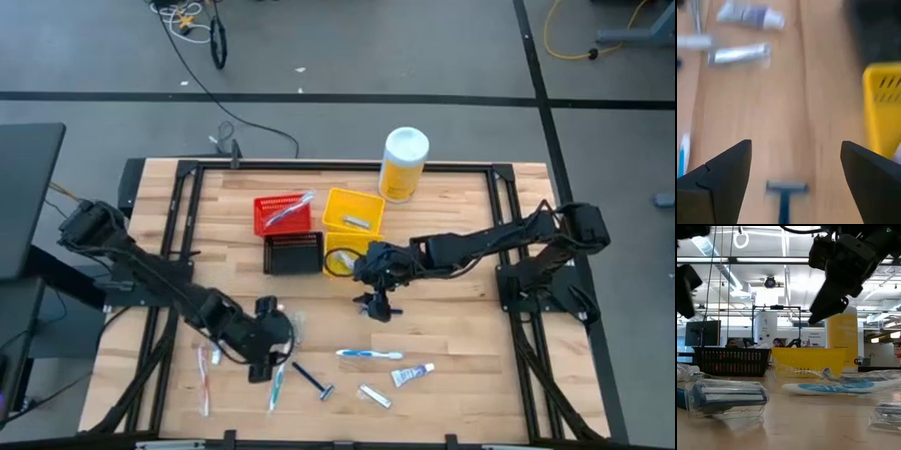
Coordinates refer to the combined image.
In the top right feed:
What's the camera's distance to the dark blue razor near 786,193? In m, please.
0.20 m
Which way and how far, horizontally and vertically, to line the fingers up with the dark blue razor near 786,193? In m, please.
0.01 m to the left and 0.09 m down
